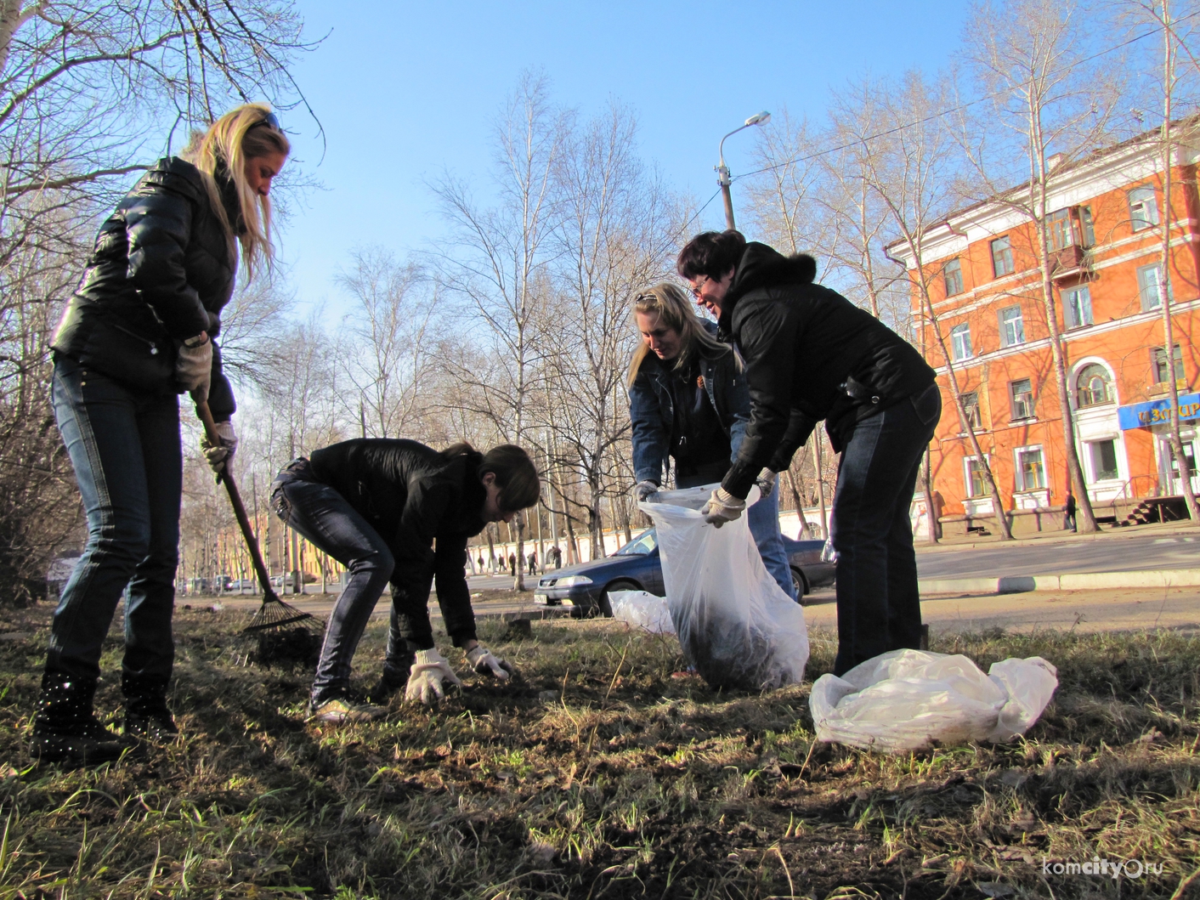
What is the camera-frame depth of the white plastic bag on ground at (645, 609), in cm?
429.7
